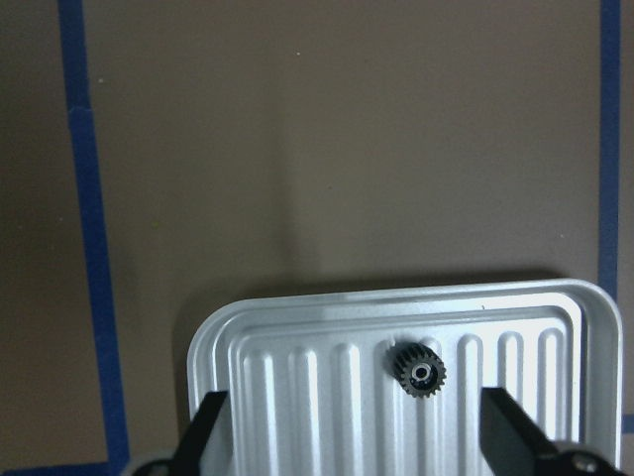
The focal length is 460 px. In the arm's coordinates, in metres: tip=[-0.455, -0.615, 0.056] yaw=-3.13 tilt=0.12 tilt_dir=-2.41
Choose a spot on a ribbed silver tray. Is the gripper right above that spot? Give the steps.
Ribbed silver tray: pixel (298, 377)
Where the gripper would land: (334, 358)
Error right in the image ≈ -0.016 m
Error up in the image ≈ -0.008 m
Image right, in the arm's axes = (cos(yaw), sin(yaw)) = (cos(-3.13), sin(-3.13)) = (-1.000, -0.012)
Image up, in the arm's axes = (-sin(yaw), cos(yaw)) = (0.012, -1.000)
Move = error right × image right + error up × image up = -0.016 × (-1.000, -0.012) + (-0.008) × (0.012, -1.000) = (0.016, 0.008) m
Goal = tip + move = (-0.455, -0.615) + (0.016, 0.008) = (-0.439, -0.607) m
Distance to move = √(0.016² + 0.008²) = 0.018 m
Lined up (within 0.02 m)? 0.018 < 0.02, so yes
